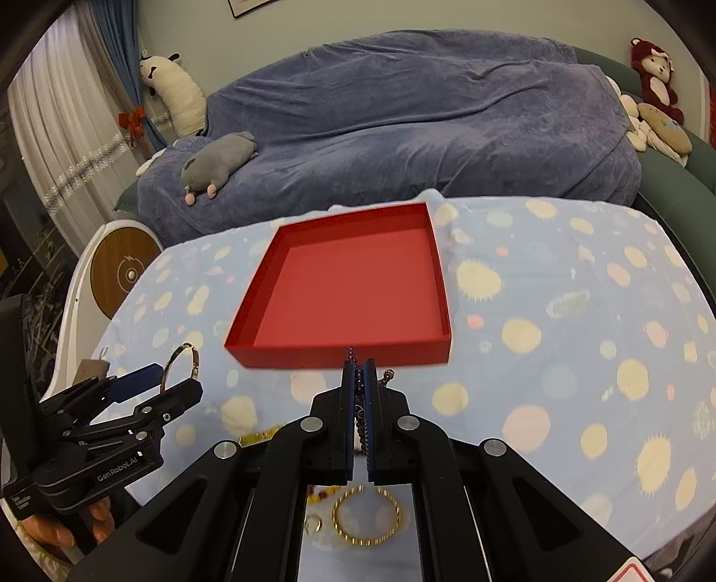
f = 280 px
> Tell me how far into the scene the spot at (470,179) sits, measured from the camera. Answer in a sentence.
Looking through the camera, the spot at (470,179) is about 78.9 cm away.
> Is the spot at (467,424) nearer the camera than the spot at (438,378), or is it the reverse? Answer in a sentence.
Between the spot at (467,424) and the spot at (438,378), the lens is nearest to the spot at (467,424).
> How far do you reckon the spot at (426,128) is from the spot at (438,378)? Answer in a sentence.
Measured point to point, the spot at (426,128) and the spot at (438,378) are 101.5 cm apart.
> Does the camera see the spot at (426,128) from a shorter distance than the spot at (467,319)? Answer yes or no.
no
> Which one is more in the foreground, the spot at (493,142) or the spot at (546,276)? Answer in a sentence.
Of the spot at (493,142) and the spot at (546,276), the camera is closer to the spot at (546,276).
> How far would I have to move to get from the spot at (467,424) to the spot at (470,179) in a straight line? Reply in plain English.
Straight-line distance, the spot at (467,424) to the spot at (470,179): 80.6 cm.
